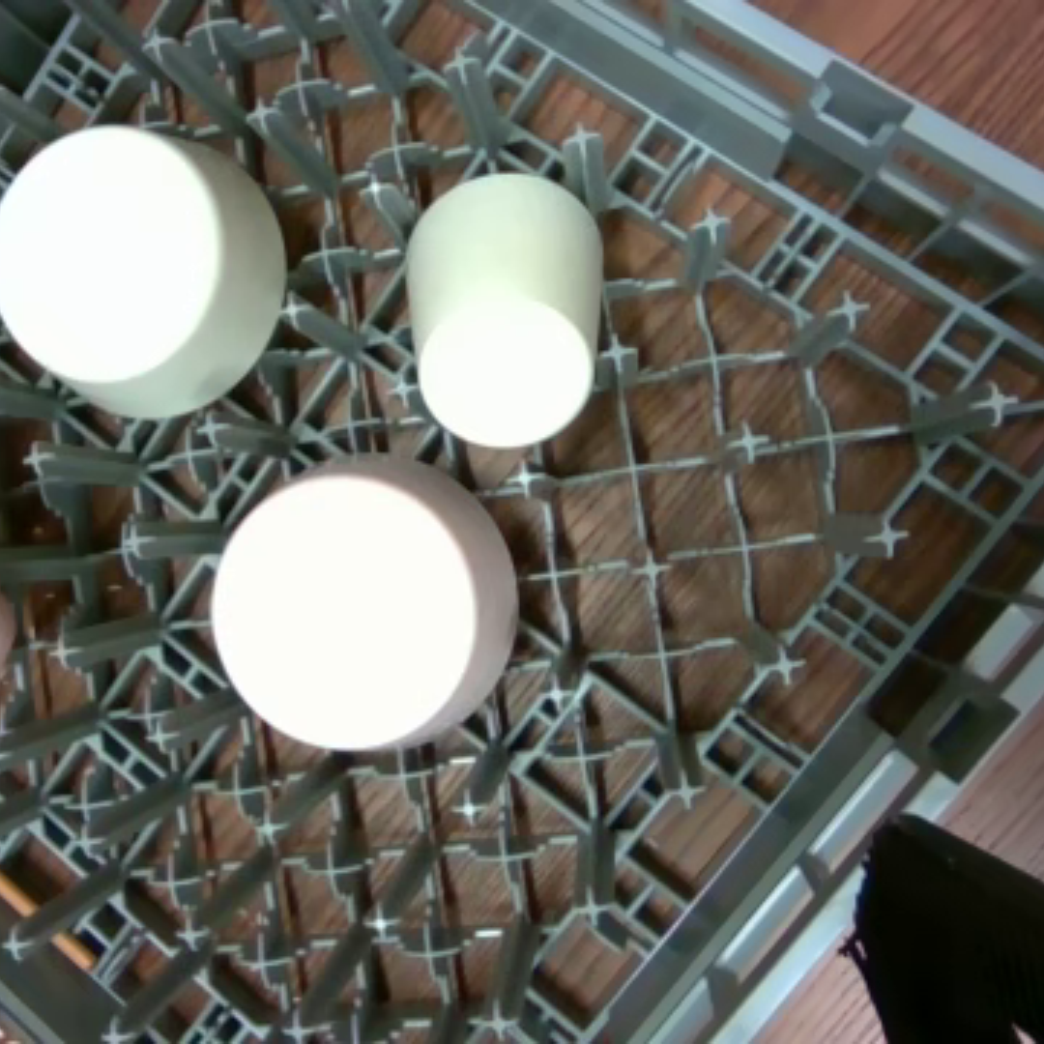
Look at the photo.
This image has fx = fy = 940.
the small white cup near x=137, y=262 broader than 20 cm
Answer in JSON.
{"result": false}
